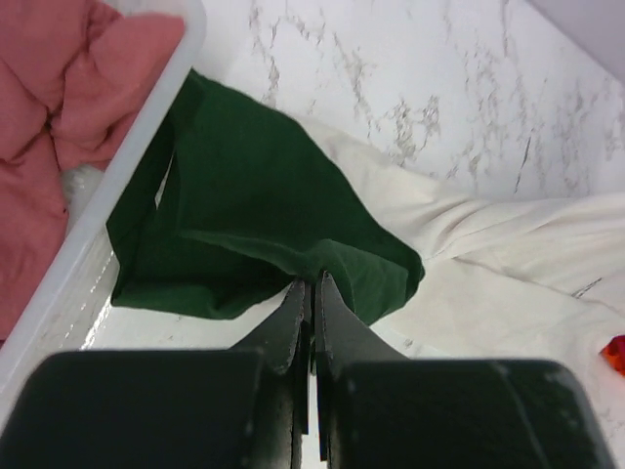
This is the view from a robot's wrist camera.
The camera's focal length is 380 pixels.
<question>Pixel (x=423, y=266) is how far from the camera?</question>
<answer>approx. 409 millimetres</answer>
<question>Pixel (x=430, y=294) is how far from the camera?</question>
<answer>approx. 420 millimetres</answer>
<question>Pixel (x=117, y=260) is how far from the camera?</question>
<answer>approx. 309 millimetres</answer>
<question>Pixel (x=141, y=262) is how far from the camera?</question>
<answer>approx. 311 millimetres</answer>
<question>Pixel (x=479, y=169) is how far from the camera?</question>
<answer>approx. 473 millimetres</answer>
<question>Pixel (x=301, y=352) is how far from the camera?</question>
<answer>approx. 80 millimetres</answer>
